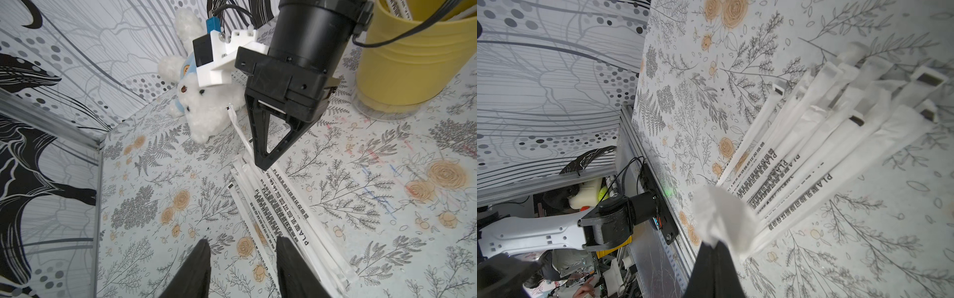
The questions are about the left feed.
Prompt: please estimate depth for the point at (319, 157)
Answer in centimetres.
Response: 29.2 centimetres, roughly.

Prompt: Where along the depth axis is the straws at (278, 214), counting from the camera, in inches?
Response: Roughly 10.4 inches.

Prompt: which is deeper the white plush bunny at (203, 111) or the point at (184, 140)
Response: Probably the point at (184, 140).

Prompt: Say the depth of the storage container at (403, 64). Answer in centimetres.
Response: I'd estimate 19.6 centimetres.

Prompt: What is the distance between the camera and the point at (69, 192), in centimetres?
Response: That's 44.9 centimetres.

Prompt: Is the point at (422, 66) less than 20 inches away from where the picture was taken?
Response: Yes.

